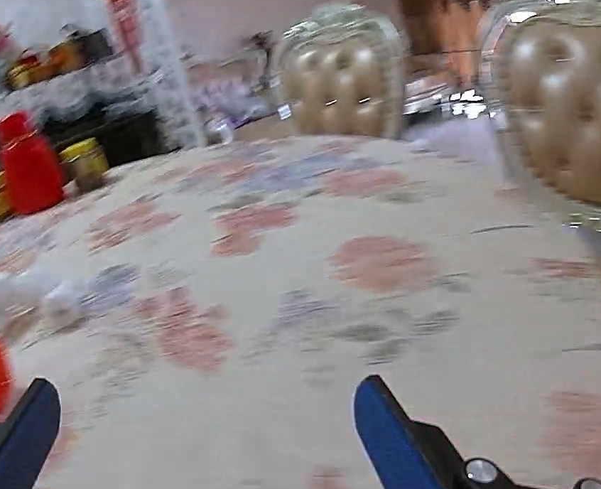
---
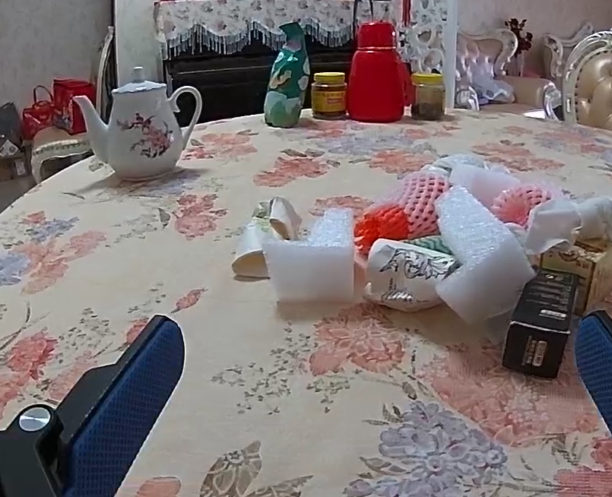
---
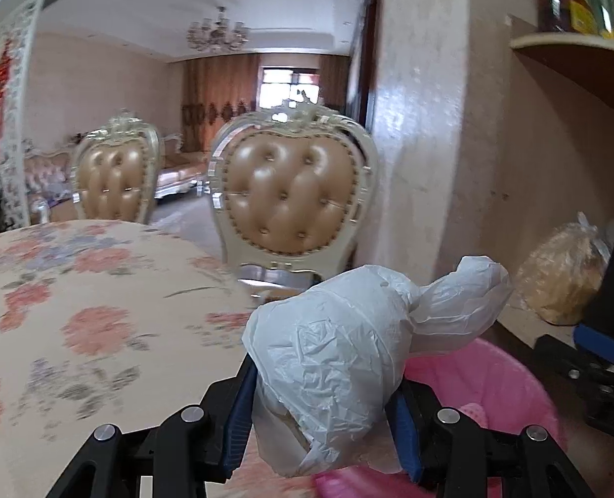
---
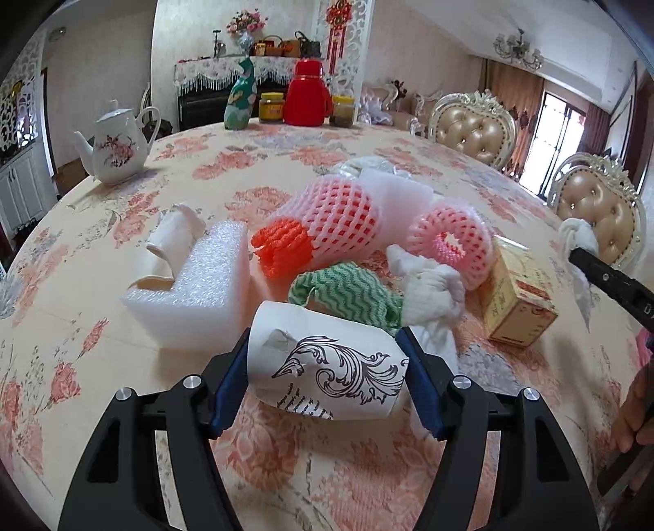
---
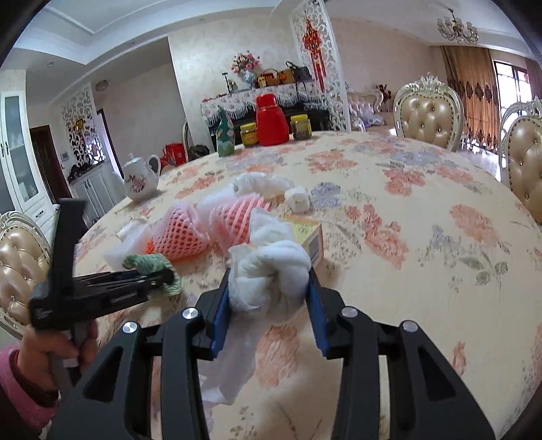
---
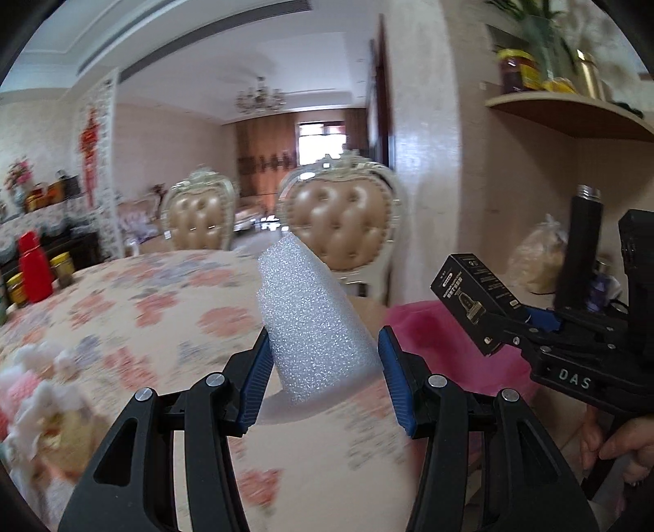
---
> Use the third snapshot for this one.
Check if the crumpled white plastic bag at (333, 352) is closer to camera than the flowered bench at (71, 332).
yes
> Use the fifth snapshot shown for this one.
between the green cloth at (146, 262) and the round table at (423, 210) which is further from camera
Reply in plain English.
That would be the round table.
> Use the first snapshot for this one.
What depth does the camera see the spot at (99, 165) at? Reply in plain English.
0.92 meters or so.
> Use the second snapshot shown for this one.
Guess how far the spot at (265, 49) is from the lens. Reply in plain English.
Somewhere near 2.58 meters.
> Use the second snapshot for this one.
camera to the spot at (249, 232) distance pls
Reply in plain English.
Approximately 0.44 meters.
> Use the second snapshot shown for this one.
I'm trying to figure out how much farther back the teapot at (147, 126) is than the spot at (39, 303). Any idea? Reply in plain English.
Roughly 0.28 meters farther from the camera.
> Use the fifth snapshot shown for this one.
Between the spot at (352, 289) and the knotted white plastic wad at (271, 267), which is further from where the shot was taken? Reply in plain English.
The spot at (352, 289) is further.
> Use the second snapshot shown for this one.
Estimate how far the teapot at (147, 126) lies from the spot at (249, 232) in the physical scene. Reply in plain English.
Just about 0.32 meters.
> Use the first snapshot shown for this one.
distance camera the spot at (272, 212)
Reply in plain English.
About 0.56 meters from the camera.
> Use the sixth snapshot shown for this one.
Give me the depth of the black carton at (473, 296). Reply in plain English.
Somewhere near 0.17 meters.
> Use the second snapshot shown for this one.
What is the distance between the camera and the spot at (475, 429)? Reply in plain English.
Its depth is about 0.24 meters.
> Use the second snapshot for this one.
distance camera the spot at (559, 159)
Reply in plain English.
Close to 0.75 meters.
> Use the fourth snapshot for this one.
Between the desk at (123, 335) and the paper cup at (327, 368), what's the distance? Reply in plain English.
Best guess: 0.16 meters.
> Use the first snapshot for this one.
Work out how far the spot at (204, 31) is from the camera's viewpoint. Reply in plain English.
It's about 3.44 meters away.
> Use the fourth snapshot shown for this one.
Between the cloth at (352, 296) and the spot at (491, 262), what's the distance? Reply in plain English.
~0.13 meters
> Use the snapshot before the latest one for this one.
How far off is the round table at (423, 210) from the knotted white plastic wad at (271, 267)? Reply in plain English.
0.31 meters
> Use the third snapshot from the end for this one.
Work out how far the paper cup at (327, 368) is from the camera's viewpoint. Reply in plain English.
That's 0.09 meters.
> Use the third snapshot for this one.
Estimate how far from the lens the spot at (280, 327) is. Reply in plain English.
Somewhere near 0.10 meters.
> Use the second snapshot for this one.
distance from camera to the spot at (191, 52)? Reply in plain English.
Estimated at 2.41 meters.
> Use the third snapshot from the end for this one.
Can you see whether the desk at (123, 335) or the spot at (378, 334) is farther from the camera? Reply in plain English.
It would be the desk at (123, 335).
